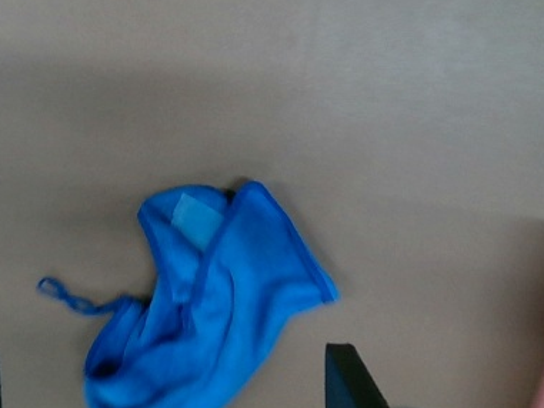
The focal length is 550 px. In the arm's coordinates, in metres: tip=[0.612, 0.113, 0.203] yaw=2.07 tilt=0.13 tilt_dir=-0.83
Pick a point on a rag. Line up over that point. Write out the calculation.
Rag: at (159, 374)
Going straight down, the gripper lands at: (214, 213)
Error right in the image ≈ -0.035 m
Error up in the image ≈ -0.105 m
Image right, in the arm's axes = (cos(yaw), sin(yaw)) = (cos(2.07), sin(2.07)) = (-0.479, 0.878)
Image up, in the arm's axes = (-sin(yaw), cos(yaw)) = (-0.878, -0.479)
Move = error right * image right + error up * image up = -0.035 * (-0.479, 0.878) + (-0.105) * (-0.878, -0.479) = (0.109, 0.020) m
Target = tip + move = (0.612, 0.113) + (0.109, 0.020) = (0.721, 0.133) m
Length of the move = sqrt(0.109^2 + 0.020^2) = 0.111 m
Lined up before the move (within 0.02 m)? 0.111 >= 0.02, so no
